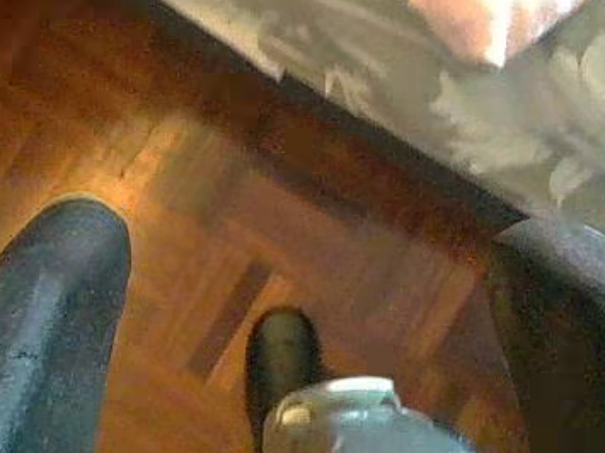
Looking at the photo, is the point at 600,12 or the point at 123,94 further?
the point at 123,94

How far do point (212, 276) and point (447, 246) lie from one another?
0.763 ft

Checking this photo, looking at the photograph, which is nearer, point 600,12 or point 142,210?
point 600,12

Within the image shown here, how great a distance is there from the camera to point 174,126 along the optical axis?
26.37 inches

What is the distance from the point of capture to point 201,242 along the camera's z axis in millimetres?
667

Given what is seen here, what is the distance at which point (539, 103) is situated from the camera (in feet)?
1.206

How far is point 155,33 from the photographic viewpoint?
26.46 inches

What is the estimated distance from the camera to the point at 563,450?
0.271 feet

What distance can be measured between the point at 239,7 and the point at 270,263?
11.67 inches

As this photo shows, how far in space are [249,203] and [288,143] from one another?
0.232 feet

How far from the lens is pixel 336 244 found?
0.677 meters

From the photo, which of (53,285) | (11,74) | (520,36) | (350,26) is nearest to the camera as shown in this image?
(53,285)

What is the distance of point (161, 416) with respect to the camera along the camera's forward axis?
0.656 metres

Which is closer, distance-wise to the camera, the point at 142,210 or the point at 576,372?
the point at 576,372

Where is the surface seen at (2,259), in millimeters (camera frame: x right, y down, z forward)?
(-36, 4, 80)

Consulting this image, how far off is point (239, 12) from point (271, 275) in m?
0.297

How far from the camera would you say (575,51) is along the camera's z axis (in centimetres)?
31.8

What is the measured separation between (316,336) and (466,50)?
416mm

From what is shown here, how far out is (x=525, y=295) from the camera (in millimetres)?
94

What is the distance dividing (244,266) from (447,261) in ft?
0.653

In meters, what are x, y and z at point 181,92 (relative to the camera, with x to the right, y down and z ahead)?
(-0.121, -0.132, 0.672)

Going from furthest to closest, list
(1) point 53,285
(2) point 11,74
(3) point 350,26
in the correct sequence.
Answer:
(2) point 11,74 → (3) point 350,26 → (1) point 53,285

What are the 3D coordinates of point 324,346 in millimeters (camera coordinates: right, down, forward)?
(20, 117, 672)
